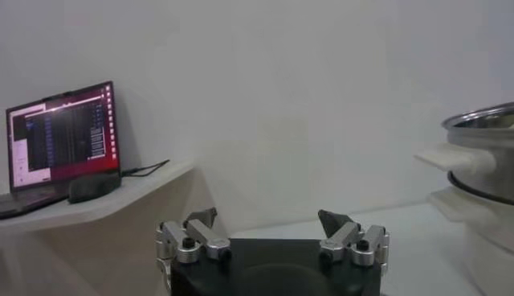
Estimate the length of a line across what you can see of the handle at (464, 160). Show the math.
Actual size ~ 7.4 cm
Opposite edges: (421, 152), (496, 166)
Size in the image = sqrt((496 - 421)**2 + (166 - 152)**2) = 76 px
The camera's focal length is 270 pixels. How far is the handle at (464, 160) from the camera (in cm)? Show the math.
Distance = focal length * actual size / size in the image = 270 * 7.4 / 76 = 26.3 cm
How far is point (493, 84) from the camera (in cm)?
54.4
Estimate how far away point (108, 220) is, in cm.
76.8
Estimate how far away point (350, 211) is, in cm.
61.3
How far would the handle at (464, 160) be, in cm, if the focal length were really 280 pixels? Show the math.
Distance = focal length * actual size / size in the image = 280 * 7.4 / 76 = 27.3 cm
